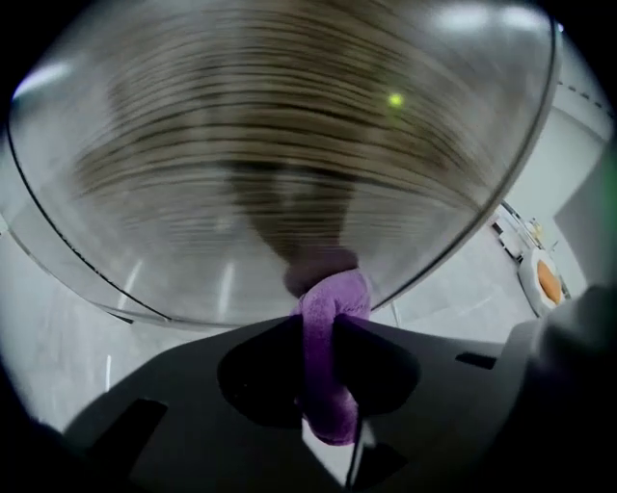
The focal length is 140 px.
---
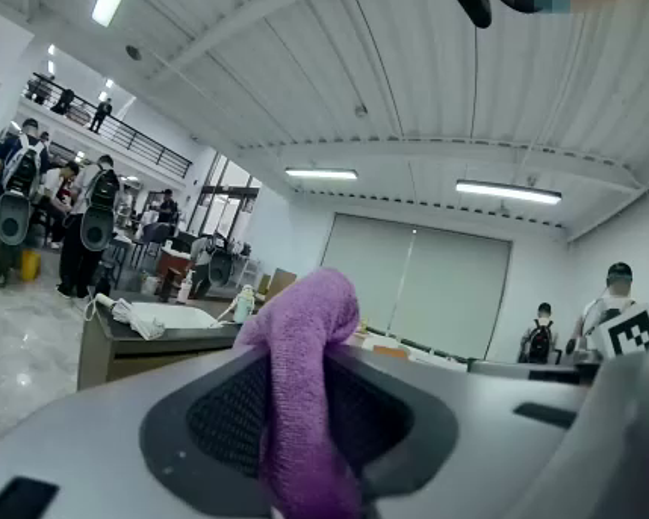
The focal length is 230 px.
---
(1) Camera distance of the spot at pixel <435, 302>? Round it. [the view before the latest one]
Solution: Close to 0.52 m.
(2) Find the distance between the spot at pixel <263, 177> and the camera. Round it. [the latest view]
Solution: About 4.34 m.
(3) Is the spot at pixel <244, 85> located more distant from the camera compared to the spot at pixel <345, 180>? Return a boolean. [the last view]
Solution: False
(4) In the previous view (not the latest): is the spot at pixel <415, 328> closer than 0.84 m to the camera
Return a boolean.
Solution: True
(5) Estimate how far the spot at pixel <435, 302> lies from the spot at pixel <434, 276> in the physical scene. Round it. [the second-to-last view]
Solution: ~0.16 m
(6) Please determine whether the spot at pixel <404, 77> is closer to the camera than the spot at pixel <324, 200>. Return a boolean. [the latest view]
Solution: True
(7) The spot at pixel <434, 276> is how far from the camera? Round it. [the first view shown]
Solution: It's about 0.62 m away.
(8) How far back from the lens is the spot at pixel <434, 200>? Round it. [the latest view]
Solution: Estimated at 3.82 m.
